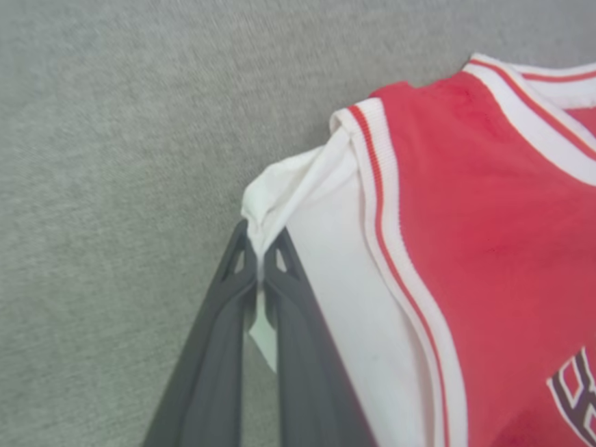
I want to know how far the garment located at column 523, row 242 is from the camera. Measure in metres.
0.147 metres
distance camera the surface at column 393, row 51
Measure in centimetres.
15.0 centimetres
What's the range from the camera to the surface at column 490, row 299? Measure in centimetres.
14.2 centimetres
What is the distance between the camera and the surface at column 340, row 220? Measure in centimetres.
13.1 centimetres
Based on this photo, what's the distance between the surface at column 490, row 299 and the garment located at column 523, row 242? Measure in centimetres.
2.9 centimetres
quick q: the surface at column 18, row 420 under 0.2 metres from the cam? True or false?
true
